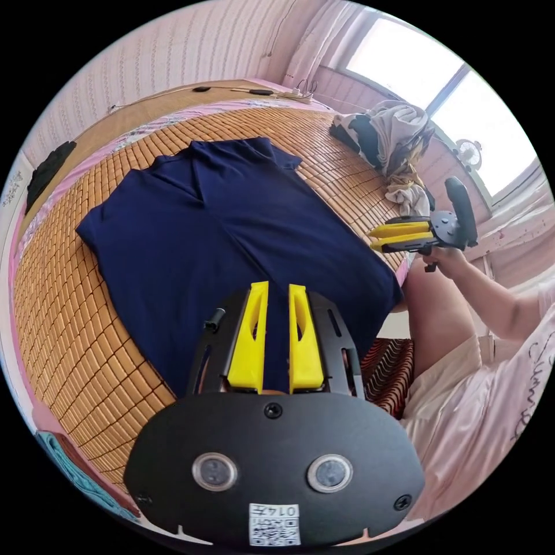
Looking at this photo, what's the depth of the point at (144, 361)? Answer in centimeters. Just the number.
14.6
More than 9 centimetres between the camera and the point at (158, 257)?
Yep.
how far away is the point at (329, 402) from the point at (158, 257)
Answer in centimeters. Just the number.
24.2
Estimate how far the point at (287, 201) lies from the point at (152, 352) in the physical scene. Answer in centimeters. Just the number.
30.8
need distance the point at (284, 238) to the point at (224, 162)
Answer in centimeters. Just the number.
21.5
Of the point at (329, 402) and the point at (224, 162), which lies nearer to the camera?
point at (329, 402)
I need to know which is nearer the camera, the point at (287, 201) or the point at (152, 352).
point at (152, 352)
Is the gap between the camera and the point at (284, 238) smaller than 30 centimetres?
Yep.
